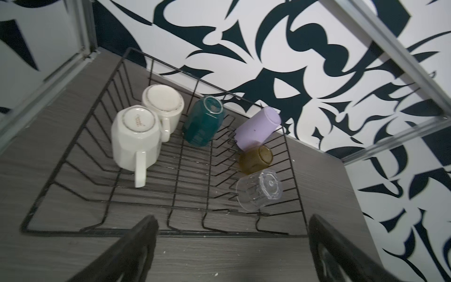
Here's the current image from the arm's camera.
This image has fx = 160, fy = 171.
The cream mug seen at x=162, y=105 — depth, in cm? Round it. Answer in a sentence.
The camera is separated from the cream mug seen at x=162, y=105 by 31cm.
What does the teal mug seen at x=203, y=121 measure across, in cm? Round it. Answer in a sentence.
The estimated width of the teal mug seen at x=203, y=121 is 7cm.
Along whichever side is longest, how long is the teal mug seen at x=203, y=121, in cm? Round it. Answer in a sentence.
The longest measurement of the teal mug seen at x=203, y=121 is around 13cm.
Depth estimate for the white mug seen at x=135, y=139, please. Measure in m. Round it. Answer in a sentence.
Measured from the camera, the white mug seen at x=135, y=139 is 0.23m away.
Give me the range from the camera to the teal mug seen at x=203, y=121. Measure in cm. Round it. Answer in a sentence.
The teal mug seen at x=203, y=121 has a depth from the camera of 34cm.
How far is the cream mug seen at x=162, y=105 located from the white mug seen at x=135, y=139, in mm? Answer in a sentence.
The real-world distance between the cream mug seen at x=162, y=105 and the white mug seen at x=135, y=139 is approximately 101mm.
